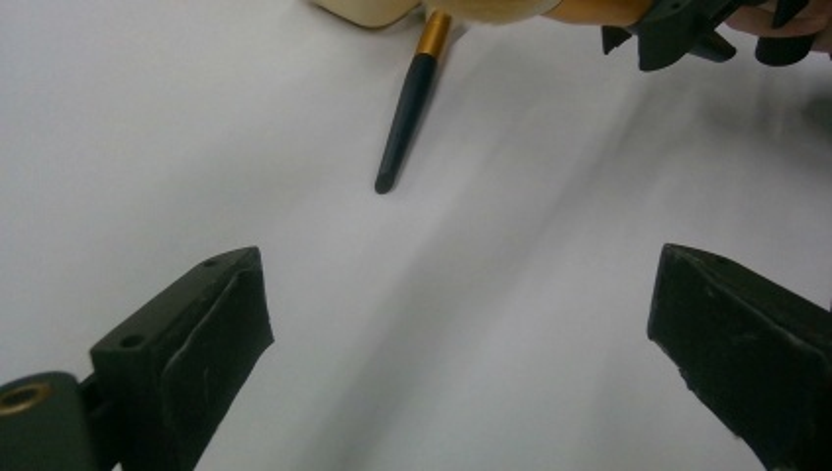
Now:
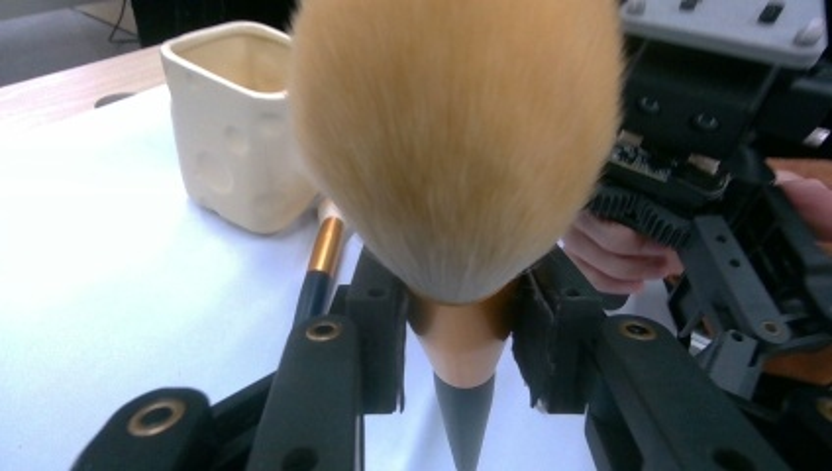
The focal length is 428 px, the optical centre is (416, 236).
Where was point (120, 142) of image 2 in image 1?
out of view
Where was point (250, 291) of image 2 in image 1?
[357, 75]
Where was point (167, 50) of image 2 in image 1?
out of view
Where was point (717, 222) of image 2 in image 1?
out of view
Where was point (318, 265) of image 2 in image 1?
[426, 49]
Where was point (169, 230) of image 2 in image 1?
[281, 22]
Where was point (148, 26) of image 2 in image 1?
out of view
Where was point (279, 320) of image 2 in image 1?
[385, 101]
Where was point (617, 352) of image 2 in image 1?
on the gripper
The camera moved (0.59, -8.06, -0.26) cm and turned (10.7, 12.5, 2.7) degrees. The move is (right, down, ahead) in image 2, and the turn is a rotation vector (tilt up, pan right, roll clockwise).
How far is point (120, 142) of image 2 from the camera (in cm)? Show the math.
Match in image 1: out of view, so can't triangulate
Depth by eye: about 32.6 cm
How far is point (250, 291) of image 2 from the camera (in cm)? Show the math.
Match in image 1: (357, 75)
Lens distortion: small
Corrected for the turn = (357, 75) rotated by (-10.7, -12.5, -2.7) degrees = (257, 160)
Parallax in y = 160 - 291 = -131 px
Pixels from centre = 160 - 236 = -76 px
Depth = (focal length * move down - pixels from centre * move ahead) / parallax = (428 * (-8.06) - (-76) * (-0.26)) / (-131) = (-3449.68 - 19.76) / (-131) = -3469.44 / (-131) = 26.5 cm
